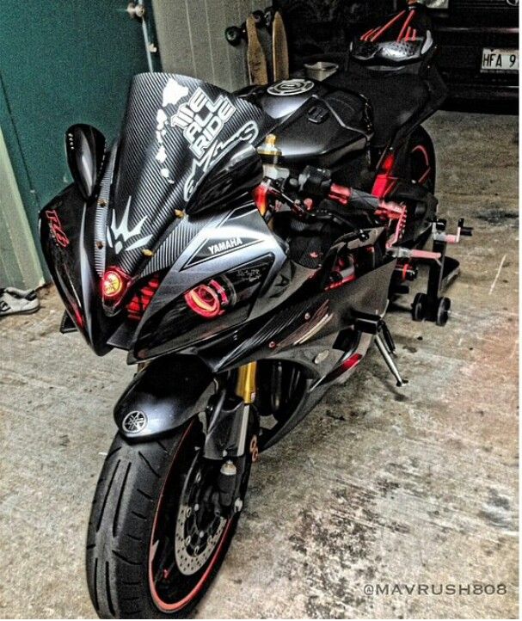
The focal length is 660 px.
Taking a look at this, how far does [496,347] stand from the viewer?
8.09 feet

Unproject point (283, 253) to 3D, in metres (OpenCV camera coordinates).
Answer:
(0.04, -0.11, 1.24)

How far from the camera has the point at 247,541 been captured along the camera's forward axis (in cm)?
177

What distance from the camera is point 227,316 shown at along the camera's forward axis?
1.26 metres

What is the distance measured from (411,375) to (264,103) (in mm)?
1164

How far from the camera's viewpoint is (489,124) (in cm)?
450

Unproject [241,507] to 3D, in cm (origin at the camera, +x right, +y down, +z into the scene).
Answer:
(-5, 50, 167)

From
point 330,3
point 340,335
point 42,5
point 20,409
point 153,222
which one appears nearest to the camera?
point 153,222

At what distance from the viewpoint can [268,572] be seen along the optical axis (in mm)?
1686

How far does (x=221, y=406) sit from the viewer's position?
146 centimetres

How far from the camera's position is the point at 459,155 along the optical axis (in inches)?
160

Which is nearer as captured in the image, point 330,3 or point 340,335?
point 340,335

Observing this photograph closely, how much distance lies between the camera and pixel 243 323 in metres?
1.35

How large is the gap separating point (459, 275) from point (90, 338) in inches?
81.2

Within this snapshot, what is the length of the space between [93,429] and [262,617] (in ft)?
2.93

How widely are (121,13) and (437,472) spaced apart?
252 centimetres

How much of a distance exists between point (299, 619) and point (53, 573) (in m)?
0.65

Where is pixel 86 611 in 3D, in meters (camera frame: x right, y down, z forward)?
(-0.43, 0.74, 1.62)

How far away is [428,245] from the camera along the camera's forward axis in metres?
3.20

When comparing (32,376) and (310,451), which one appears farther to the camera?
(32,376)

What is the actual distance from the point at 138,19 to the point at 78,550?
252cm

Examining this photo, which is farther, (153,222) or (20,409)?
(20,409)

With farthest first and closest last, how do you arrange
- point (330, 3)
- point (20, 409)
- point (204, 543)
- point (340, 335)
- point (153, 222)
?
point (330, 3) > point (20, 409) > point (340, 335) > point (204, 543) > point (153, 222)
